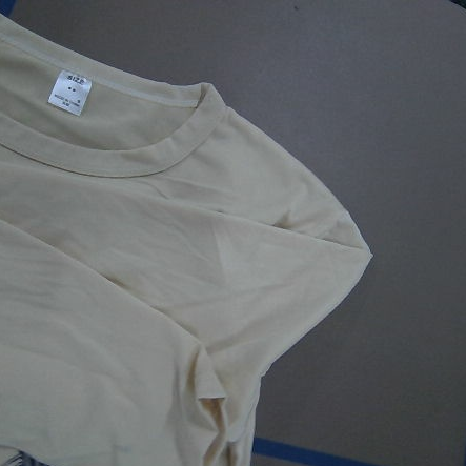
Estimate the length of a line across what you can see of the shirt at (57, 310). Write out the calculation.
Physical span ≈ 24.4 cm
Edges: (2, 445), (153, 81)
Span in pixels = √((153 − 2)² + (445 − 81)²) = 394 px
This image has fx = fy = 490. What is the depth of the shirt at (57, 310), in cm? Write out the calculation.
Depth = focal length × physical span / span in pixels = 490 × 24.4 / 394 = 30.3 cm
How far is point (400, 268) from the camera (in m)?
0.363
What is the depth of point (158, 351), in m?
0.302
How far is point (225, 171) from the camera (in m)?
0.337
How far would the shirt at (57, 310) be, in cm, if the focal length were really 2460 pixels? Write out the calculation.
Depth = focal length × physical span / span in pixels = 2460 × 24.4 / 394 = 152.3 cm
